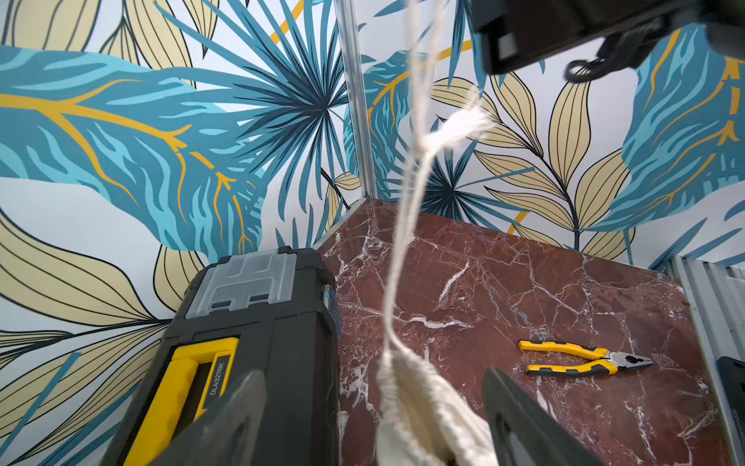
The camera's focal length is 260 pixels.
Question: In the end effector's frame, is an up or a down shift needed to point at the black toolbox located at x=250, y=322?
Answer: Down

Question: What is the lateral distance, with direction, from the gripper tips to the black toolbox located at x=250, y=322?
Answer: 14 cm left

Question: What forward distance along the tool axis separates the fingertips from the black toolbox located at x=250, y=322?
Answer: Approximately 16 cm

